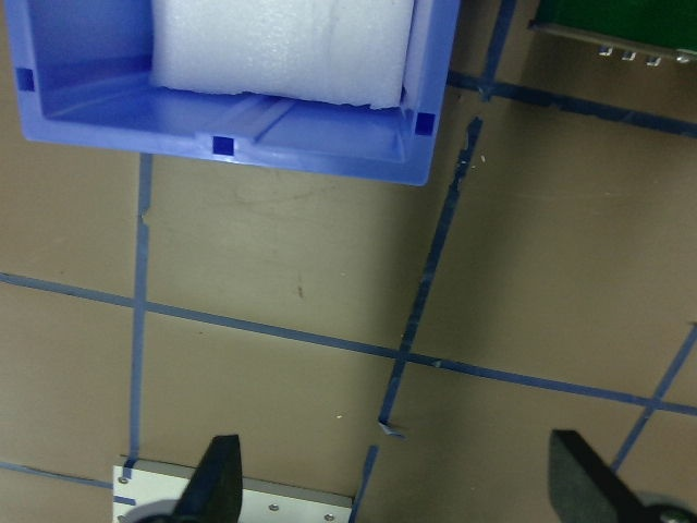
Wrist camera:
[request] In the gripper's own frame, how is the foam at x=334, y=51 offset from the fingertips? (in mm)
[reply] 23mm left, 176mm up, 183mm forward.
